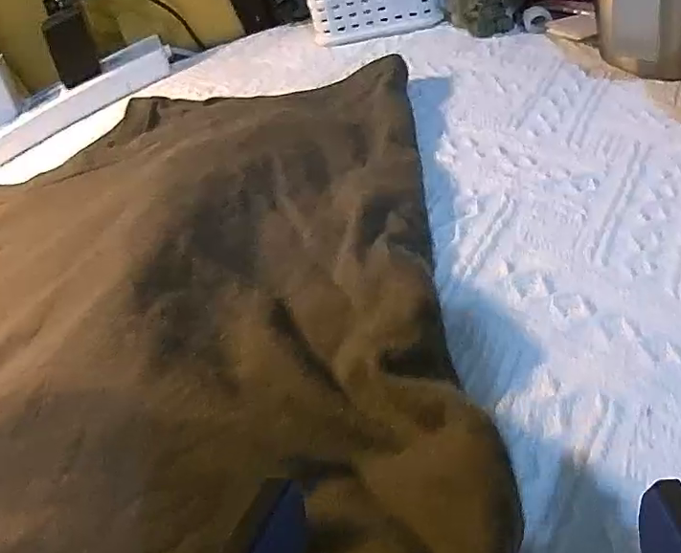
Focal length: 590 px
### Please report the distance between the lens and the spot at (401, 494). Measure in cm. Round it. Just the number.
15

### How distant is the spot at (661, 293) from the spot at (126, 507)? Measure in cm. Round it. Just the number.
19

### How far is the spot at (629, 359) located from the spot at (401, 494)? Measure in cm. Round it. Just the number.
8

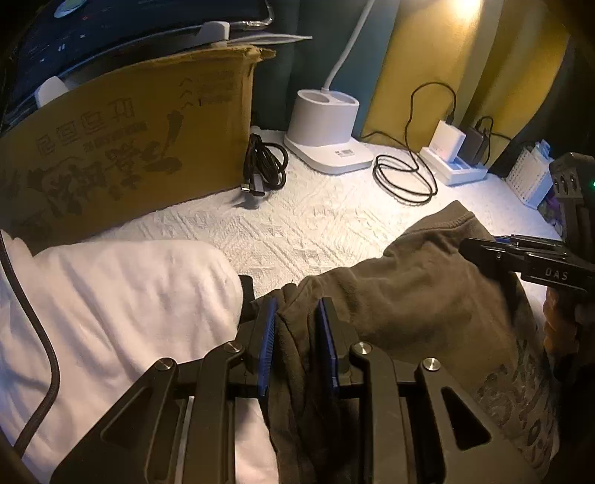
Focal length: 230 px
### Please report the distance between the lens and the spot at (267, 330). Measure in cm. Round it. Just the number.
9

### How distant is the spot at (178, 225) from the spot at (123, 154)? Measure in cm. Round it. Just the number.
8

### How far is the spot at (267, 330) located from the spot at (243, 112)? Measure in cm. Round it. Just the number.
15

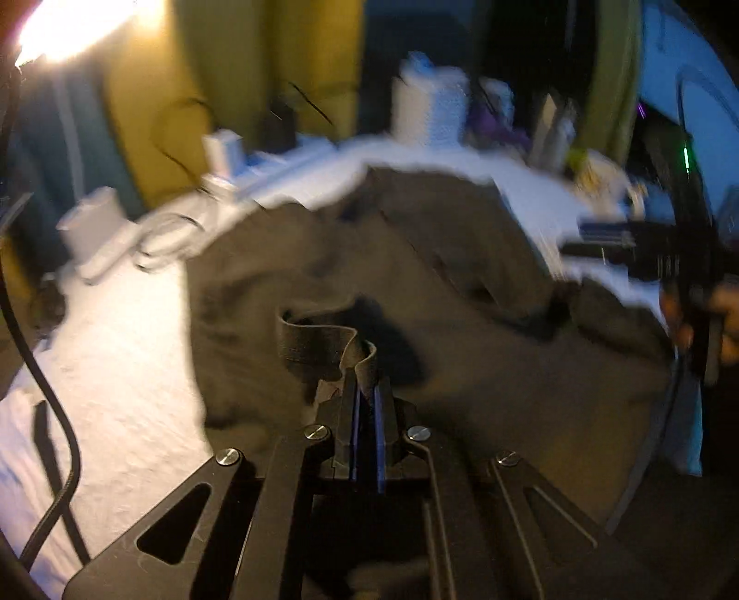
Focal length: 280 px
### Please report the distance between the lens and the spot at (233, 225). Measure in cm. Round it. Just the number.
27

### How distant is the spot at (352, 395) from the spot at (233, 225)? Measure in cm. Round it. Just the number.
25

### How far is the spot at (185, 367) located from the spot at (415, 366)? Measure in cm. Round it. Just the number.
17

